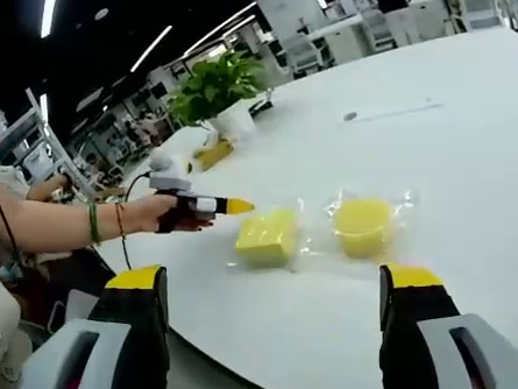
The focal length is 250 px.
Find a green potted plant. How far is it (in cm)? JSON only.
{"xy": [215, 86], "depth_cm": 79.4}
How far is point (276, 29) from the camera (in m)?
5.083
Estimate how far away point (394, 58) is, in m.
0.832
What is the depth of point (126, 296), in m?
0.075
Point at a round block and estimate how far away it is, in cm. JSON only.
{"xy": [363, 225], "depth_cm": 28.2}
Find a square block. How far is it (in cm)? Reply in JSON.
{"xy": [265, 237], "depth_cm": 35.4}
